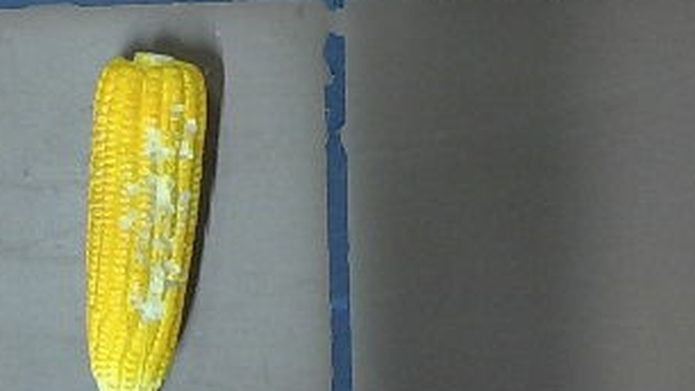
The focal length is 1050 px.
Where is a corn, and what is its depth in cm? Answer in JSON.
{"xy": [151, 110], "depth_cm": 45.9}
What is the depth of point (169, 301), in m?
0.477
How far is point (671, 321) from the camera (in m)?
0.507
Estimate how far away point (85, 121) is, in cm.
50.5
